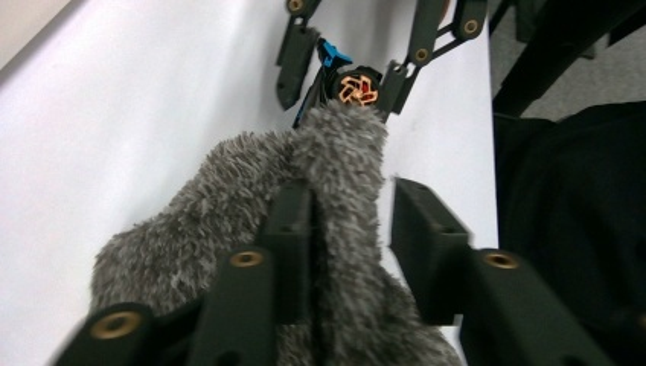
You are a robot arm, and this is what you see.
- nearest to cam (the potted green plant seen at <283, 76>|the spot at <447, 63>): not in frame
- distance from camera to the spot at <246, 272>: 6.4 centimeters
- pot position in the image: not in frame
